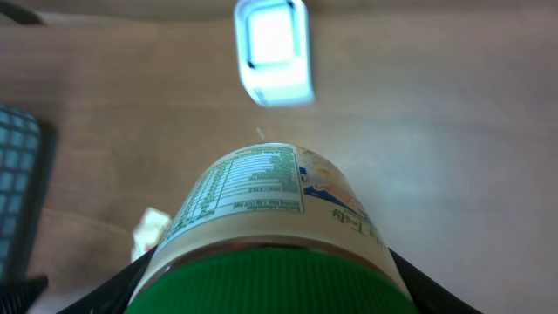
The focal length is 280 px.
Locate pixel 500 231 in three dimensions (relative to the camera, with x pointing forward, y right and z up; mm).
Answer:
(315, 253, -85)

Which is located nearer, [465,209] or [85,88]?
[465,209]

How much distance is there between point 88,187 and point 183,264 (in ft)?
1.775

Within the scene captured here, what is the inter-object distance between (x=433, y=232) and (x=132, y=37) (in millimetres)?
608

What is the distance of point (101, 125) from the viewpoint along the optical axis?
522 millimetres

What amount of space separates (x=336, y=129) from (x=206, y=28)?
0.985 feet

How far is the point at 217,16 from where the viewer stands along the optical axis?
19.26 inches

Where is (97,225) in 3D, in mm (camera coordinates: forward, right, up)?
(477, -305, -118)

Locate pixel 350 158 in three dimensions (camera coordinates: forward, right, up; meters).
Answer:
(0.379, 0.100, -0.003)

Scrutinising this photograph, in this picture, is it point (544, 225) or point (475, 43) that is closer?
point (544, 225)

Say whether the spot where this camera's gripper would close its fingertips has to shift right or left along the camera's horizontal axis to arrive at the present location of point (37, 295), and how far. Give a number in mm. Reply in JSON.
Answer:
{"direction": "left", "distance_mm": 245}

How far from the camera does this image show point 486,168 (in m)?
0.332

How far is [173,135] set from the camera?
471mm

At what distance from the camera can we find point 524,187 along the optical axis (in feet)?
1.041

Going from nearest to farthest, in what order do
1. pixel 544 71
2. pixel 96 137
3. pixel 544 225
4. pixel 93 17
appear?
pixel 544 225 → pixel 544 71 → pixel 96 137 → pixel 93 17

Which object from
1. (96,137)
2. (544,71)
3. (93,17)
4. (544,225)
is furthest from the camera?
(93,17)

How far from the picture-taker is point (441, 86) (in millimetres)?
365

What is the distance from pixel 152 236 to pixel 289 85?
0.981 ft

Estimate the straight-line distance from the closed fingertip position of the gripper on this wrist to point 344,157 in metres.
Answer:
0.304

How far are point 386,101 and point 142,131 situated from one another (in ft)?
1.309

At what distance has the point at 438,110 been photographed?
360 mm

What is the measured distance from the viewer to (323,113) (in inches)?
15.90

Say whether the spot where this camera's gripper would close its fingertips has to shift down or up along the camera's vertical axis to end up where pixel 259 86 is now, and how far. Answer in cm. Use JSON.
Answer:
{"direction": "up", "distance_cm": 12.4}

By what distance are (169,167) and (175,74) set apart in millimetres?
165

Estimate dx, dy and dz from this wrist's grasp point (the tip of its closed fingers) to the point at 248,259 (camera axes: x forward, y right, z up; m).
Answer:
(-0.038, -0.006, 0.014)

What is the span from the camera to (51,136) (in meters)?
0.553

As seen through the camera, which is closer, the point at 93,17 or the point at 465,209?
the point at 465,209
